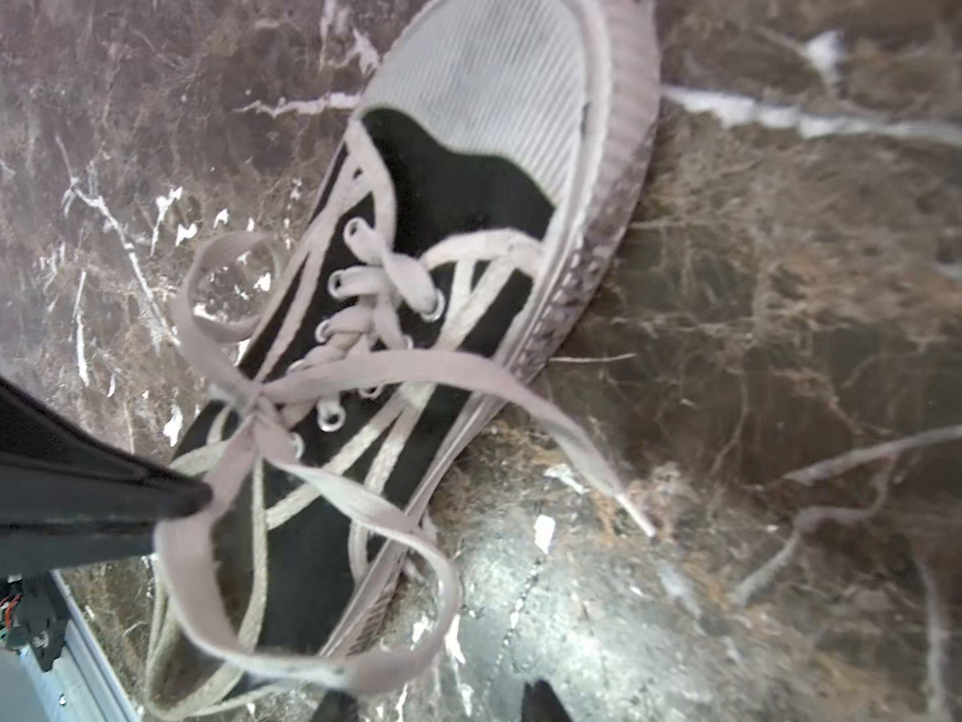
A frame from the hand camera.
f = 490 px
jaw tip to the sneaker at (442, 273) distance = 10 centimetres
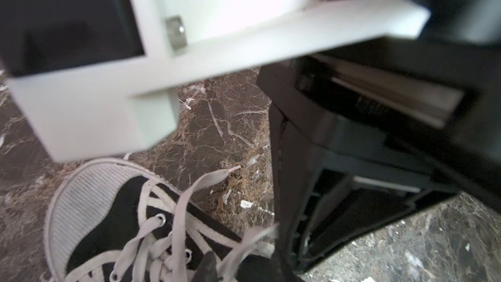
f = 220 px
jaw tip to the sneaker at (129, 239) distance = 10 centimetres
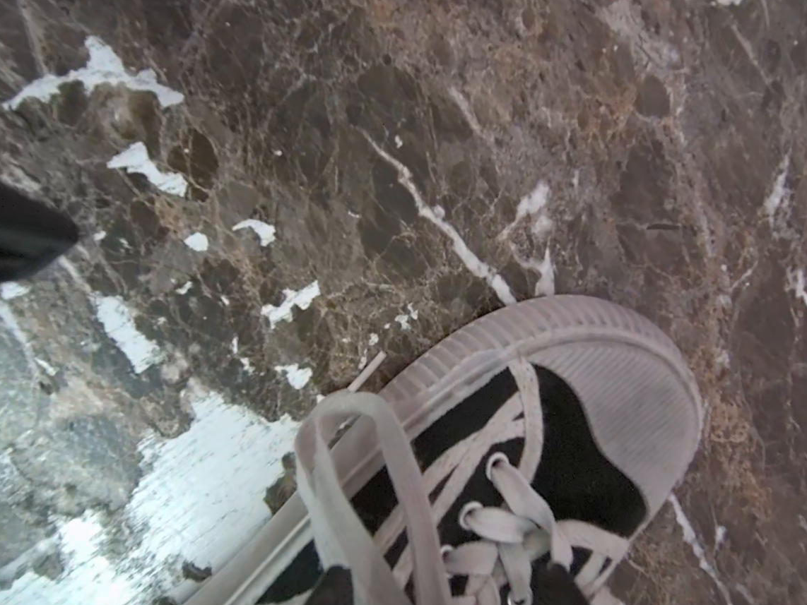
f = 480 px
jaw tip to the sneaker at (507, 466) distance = 6 centimetres
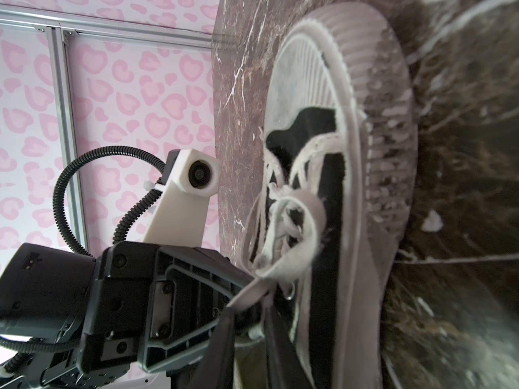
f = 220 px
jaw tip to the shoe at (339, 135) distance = 8 centimetres
